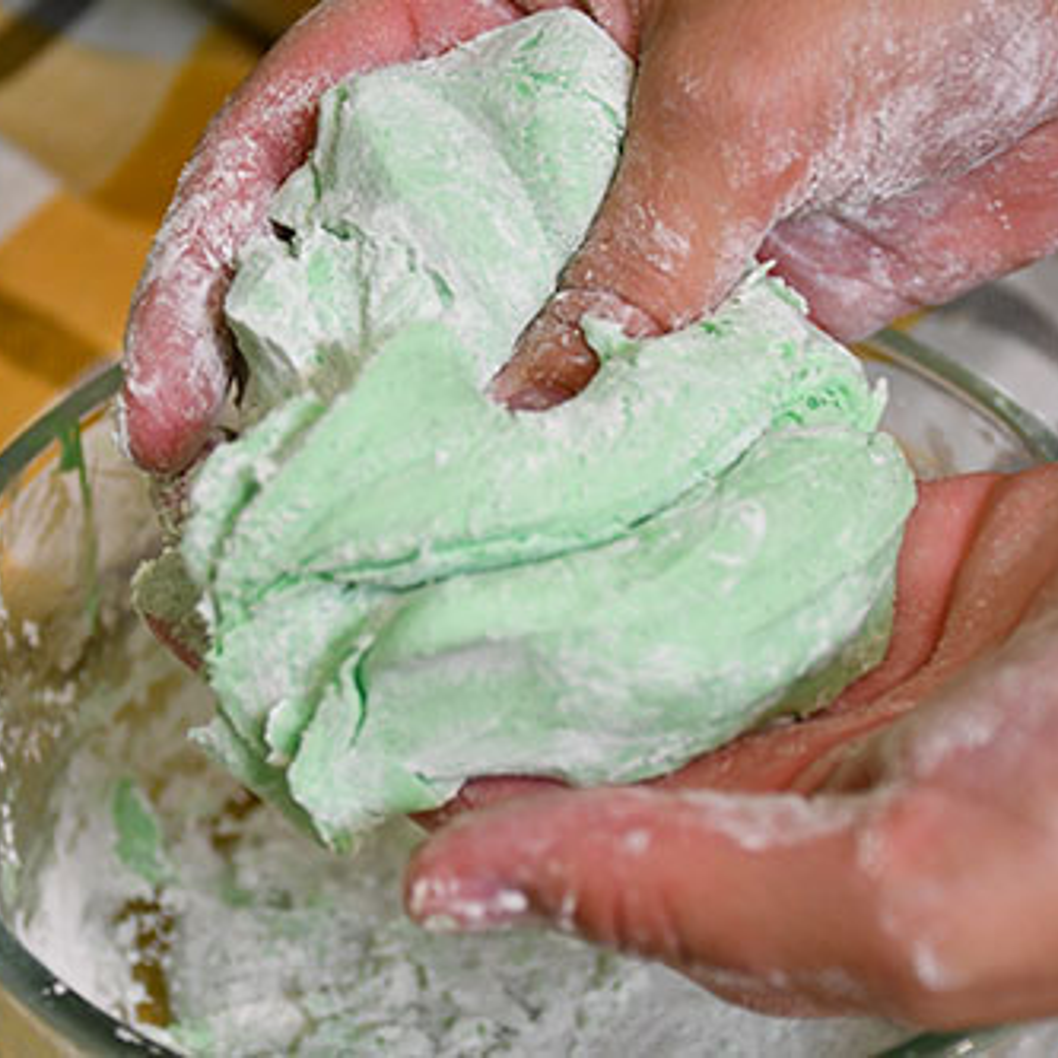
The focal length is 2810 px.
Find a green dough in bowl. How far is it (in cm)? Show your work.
Position in the image: (487, 509)
Edges: (411, 65), (595, 783)
Apparent span = √((595 − 411)² + (783 − 65)²) = 741 px
Physical span ≈ 12.0 cm
Distance from the camera = focal length × physical span ÷ apparent span = 2810 × 12.0 ÷ 741 = 45.5 cm
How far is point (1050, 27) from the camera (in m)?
0.526
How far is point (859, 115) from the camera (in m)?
0.507
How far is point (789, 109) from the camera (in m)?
0.495
